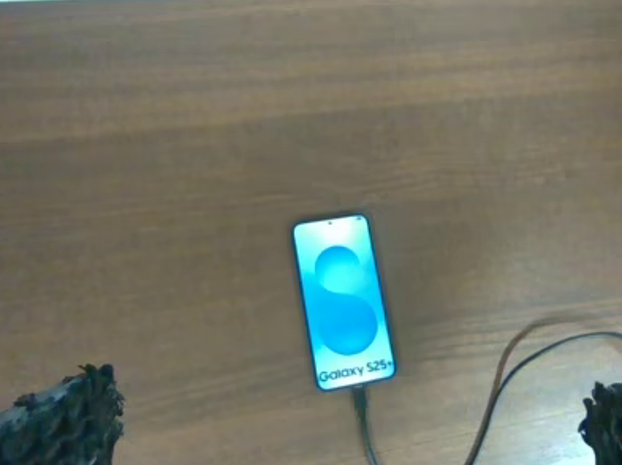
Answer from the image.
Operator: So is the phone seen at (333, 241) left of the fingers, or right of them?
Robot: left
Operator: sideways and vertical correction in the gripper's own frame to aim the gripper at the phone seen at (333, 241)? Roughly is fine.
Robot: left: 3 cm; down: 16 cm
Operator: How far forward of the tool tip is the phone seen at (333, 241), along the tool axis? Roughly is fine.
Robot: 37 cm
